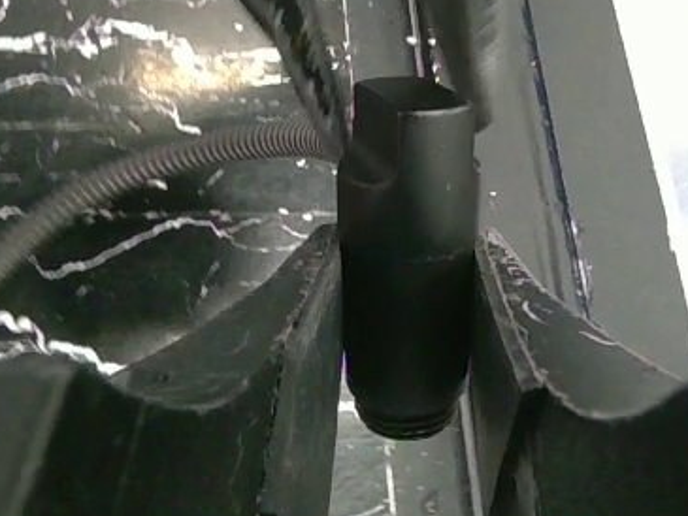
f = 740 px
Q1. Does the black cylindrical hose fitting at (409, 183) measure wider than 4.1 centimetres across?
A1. no

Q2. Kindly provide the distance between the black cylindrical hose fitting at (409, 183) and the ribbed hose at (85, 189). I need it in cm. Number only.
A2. 22.8

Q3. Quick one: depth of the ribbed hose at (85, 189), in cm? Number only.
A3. 30.0

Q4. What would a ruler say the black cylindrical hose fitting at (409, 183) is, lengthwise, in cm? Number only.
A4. 6.6

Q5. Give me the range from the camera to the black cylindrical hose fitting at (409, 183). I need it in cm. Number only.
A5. 11.5

